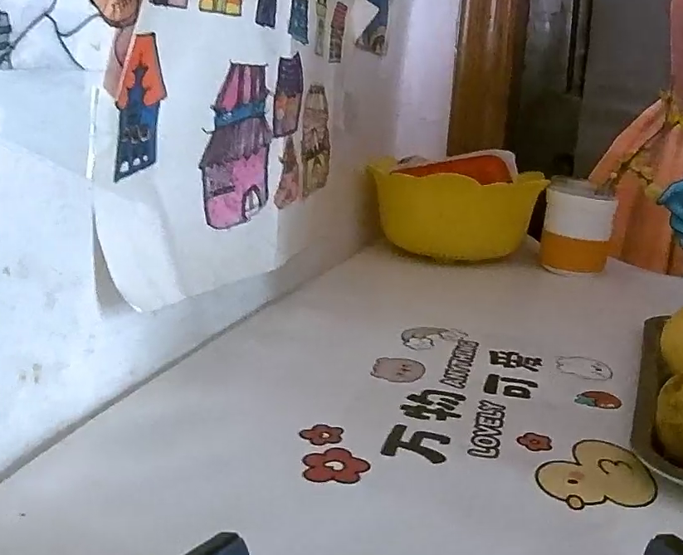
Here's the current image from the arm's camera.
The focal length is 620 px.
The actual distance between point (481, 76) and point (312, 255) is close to 375 millimetres.
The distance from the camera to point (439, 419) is 321 millimetres.
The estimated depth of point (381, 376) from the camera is 374 millimetres.
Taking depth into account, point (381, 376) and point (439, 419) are 62 millimetres apart.
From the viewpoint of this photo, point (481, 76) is 779 millimetres away.
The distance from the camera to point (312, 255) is 590 millimetres.
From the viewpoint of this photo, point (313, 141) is 541 millimetres away.
